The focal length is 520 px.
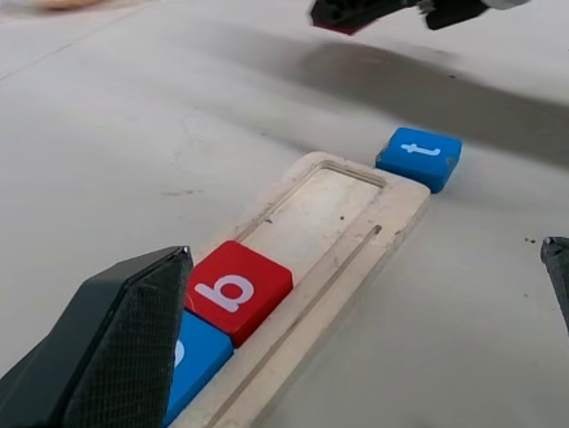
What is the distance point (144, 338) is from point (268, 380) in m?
0.080

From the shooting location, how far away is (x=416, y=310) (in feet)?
0.556

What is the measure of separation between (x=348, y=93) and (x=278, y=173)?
0.082 meters

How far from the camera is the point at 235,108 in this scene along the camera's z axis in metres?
0.285

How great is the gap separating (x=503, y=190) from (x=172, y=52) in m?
0.240

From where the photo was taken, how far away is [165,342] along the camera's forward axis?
90 millimetres

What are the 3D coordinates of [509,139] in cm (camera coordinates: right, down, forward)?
(11.0, -3.6, 24.2)

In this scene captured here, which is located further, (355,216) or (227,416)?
(355,216)

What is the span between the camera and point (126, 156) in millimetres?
257

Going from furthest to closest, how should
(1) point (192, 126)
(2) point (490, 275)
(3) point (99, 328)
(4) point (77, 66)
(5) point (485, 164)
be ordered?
(4) point (77, 66), (1) point (192, 126), (5) point (485, 164), (2) point (490, 275), (3) point (99, 328)

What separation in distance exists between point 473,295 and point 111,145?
7.53 inches

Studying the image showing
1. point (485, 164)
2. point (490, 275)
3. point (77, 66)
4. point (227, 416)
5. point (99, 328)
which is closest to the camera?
point (99, 328)

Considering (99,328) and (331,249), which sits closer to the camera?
(99,328)

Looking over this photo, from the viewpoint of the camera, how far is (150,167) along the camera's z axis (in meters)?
0.248

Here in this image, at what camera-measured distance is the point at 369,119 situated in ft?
0.871

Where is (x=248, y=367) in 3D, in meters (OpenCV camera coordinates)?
(-0.011, 0.047, 0.154)

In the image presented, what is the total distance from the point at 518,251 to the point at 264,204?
0.335ft

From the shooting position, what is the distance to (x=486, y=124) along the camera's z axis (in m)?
0.254

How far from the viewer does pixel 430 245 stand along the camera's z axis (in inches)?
7.58

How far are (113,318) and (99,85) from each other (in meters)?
0.282

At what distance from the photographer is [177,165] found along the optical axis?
0.247m

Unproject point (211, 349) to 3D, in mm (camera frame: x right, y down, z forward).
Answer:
(-22, 40, 152)
